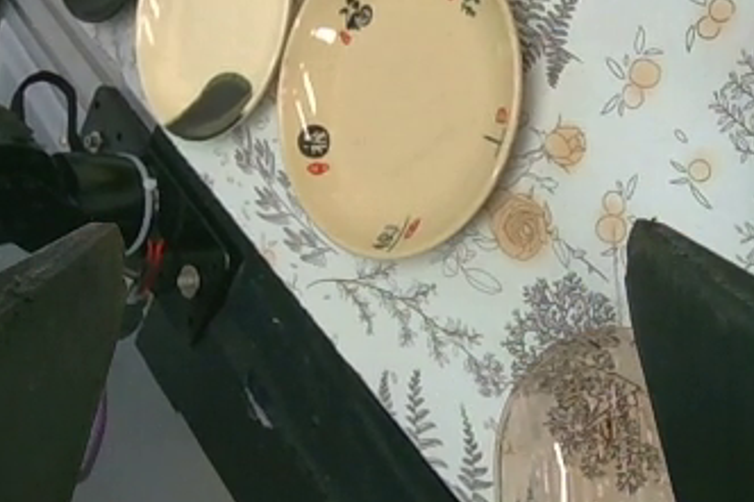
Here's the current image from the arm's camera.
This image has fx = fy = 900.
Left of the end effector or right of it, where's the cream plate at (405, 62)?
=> right
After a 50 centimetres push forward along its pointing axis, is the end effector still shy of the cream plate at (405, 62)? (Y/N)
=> N
